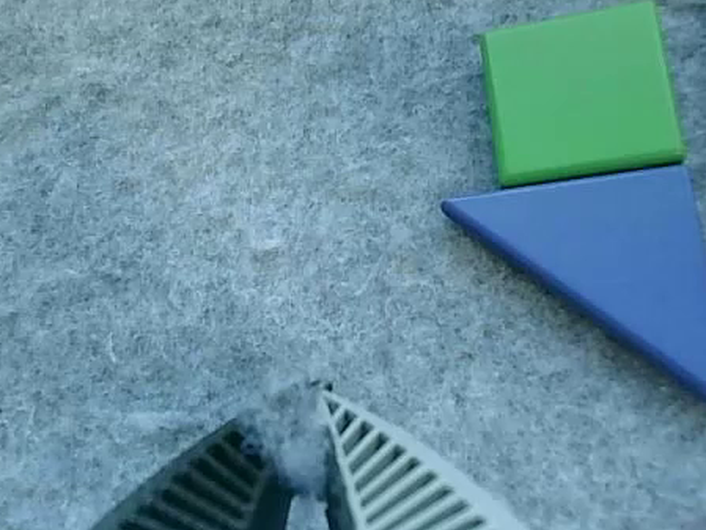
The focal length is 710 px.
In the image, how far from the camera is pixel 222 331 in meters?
0.16

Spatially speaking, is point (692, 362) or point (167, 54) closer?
point (692, 362)

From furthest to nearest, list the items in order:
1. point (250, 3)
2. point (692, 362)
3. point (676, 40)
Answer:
point (250, 3) > point (676, 40) > point (692, 362)

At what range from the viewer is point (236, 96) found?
0.17 metres

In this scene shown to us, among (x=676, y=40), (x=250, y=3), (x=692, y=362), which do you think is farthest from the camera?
(x=250, y=3)

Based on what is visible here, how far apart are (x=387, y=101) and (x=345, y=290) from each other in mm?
44

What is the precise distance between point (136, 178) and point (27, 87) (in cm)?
4.4

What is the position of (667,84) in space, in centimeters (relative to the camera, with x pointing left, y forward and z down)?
(-6.0, 13.8, -3.4)

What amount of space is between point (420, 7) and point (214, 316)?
0.280ft

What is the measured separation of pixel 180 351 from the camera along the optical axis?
160 millimetres

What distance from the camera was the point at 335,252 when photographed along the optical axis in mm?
157

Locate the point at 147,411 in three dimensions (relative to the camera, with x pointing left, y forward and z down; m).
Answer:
(0.046, 0.158, 0.033)

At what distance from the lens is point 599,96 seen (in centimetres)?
14.1

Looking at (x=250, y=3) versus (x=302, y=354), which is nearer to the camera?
(x=302, y=354)

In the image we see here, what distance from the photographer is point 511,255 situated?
0.458 feet

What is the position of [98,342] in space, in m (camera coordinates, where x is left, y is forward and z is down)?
(0.060, 0.166, 0.018)

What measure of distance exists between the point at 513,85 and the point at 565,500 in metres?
0.08

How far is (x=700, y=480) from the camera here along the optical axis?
13.0 cm

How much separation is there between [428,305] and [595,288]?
0.110 feet

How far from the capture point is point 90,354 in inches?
6.50

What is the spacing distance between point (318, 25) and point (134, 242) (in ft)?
0.22

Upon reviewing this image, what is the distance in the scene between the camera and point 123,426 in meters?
0.16

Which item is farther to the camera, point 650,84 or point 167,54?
point 167,54
